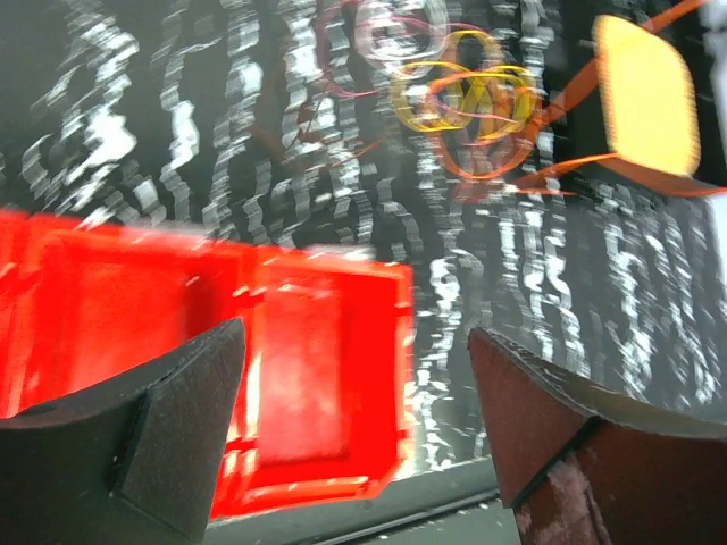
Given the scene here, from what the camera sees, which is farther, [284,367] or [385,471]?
[284,367]

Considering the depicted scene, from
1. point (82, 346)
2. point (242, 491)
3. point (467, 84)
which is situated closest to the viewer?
point (242, 491)

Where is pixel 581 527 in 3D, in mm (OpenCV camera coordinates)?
(39, 45, 78)

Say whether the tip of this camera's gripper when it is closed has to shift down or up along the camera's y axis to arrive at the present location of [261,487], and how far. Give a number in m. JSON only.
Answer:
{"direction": "down", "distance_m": 0.124}

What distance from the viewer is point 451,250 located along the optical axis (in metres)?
0.46

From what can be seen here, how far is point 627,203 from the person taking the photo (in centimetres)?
61.7

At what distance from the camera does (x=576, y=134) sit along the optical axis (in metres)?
0.54

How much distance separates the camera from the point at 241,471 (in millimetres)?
263

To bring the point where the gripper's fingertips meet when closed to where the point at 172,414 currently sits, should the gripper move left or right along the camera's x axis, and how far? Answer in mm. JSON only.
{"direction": "left", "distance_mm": 37}

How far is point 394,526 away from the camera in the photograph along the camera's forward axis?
39.0cm

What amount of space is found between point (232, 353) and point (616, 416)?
100 mm

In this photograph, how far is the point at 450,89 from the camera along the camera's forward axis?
19.39 inches

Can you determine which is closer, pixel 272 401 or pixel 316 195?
pixel 272 401

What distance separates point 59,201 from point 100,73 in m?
0.10

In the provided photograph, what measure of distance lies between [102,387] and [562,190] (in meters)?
0.57

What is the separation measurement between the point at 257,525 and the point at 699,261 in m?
0.73

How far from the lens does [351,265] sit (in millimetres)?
313

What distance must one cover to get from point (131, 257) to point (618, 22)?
628 mm

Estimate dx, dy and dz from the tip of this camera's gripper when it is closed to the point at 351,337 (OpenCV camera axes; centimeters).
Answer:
(-1.0, 3.3, 23.3)

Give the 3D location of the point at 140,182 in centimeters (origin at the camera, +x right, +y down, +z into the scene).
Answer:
(-17.0, -7.2, 33.3)

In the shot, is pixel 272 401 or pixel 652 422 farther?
pixel 272 401

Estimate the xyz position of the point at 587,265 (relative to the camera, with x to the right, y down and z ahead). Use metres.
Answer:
(0.282, -0.015, 0.558)

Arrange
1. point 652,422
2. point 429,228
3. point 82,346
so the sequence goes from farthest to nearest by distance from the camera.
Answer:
point 429,228, point 82,346, point 652,422

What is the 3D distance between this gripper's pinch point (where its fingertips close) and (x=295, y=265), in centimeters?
15.6

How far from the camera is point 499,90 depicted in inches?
20.81

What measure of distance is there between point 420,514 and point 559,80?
54.9 centimetres

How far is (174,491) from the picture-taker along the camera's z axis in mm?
90
